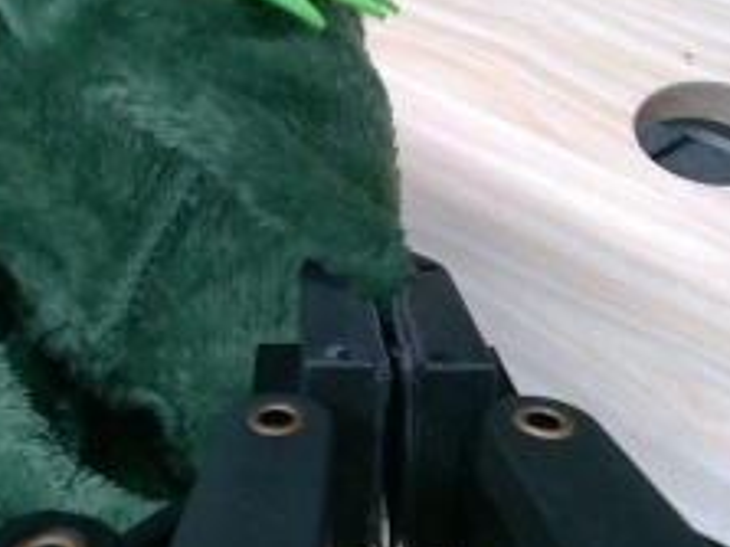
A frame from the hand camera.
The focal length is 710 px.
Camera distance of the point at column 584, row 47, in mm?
The point at column 584, row 47 appears at a camera distance of 283 millimetres.

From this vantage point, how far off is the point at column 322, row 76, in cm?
From where the picture was taken, the point at column 322, row 76 is about 9.8 centimetres away.

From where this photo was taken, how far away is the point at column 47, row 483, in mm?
Relative to the camera, the point at column 47, row 483 sits at a depth of 92 millimetres.

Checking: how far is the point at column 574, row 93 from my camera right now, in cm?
In camera coordinates, the point at column 574, row 93 has a depth of 26.9 centimetres.

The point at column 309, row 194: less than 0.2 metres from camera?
yes

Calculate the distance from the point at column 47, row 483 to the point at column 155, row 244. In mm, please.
As the crow flies, the point at column 47, row 483 to the point at column 155, row 244 is 39 millimetres.

